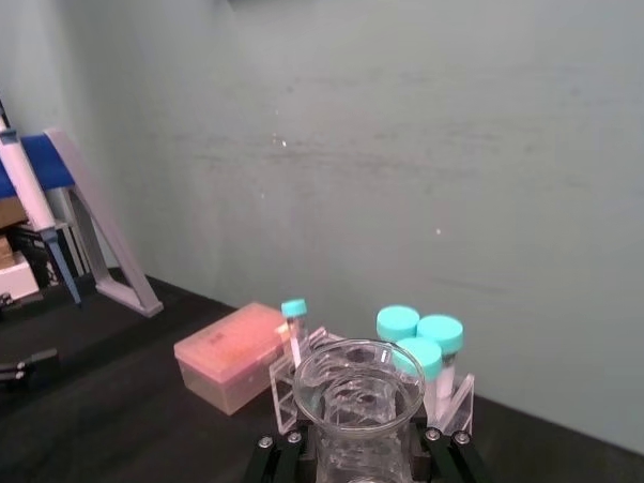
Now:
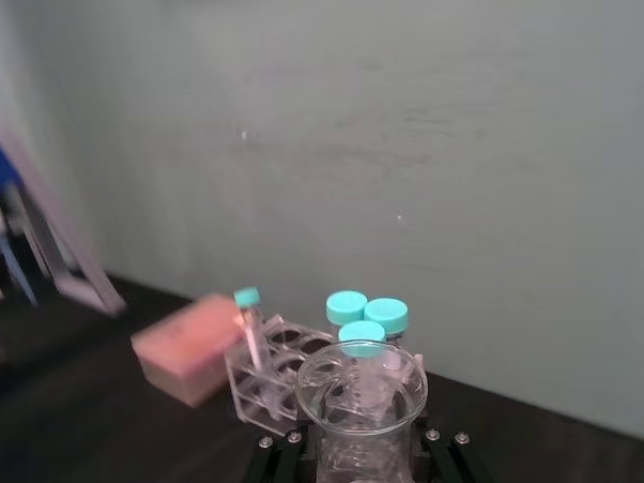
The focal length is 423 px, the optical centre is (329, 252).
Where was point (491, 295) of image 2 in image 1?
[534, 315]
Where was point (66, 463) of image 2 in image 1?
[108, 464]
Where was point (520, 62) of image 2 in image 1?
[577, 76]
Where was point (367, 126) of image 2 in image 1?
[411, 138]
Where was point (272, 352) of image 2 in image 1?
hidden
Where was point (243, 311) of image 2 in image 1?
[289, 321]
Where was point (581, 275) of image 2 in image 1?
[634, 299]
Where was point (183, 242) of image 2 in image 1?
[217, 247]
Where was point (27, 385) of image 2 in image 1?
[69, 383]
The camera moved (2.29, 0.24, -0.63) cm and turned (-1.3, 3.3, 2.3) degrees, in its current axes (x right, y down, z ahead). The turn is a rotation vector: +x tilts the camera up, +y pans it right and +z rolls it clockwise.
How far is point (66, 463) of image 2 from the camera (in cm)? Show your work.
Match in image 1: (108, 464)
Lens distortion: small
With the camera's turn undone = (108, 464) rotated by (1.3, -3.3, -2.3) degrees = (88, 468)
Disparity in x = 88 − 66 = 22 px
Pixels from centre = 88 − 329 = -241 px
Depth = (focal length × move right − pixels from centre × move ahead) ÷ disparity = (423 × 2.29 − (-241) × (-0.63)) ÷ 22 = (968.67 − 151.83) ÷ 22 = 816.84 ÷ 22 = 37.1 cm
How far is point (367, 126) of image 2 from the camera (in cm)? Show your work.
Match in image 1: (411, 138)
Lens distortion: small
With the camera's turn undone = (411, 138) rotated by (1.3, -3.3, -2.3) degrees = (382, 126)
Disparity in x = 382 − 367 = 15 px
Pixels from centre = 382 − 329 = 53 px
Depth = (focal length × move right − pixels from centre × move ahead) ÷ disparity = (423 × 2.29 − 53 × (-0.63)) ÷ 15 = (968.67 − (-33.39)) ÷ 15 = 1002.06 ÷ 15 = 66.8 cm
